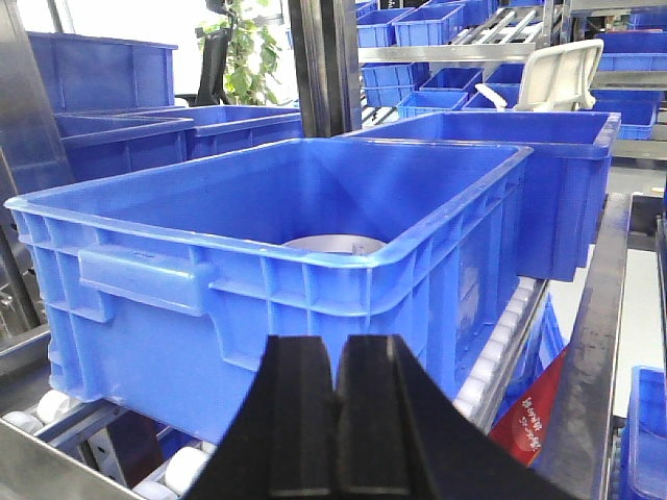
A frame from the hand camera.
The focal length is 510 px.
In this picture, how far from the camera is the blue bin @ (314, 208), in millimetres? Looks like 734 millimetres.
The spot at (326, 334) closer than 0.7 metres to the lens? Yes
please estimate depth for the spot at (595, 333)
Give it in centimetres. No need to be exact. 48 centimetres from the camera.
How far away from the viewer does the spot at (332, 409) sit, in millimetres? The depth is 93 millimetres.
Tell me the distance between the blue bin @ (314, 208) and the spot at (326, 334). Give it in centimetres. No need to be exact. It comes to 46 centimetres.
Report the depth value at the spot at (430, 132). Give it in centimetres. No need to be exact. 103 centimetres.
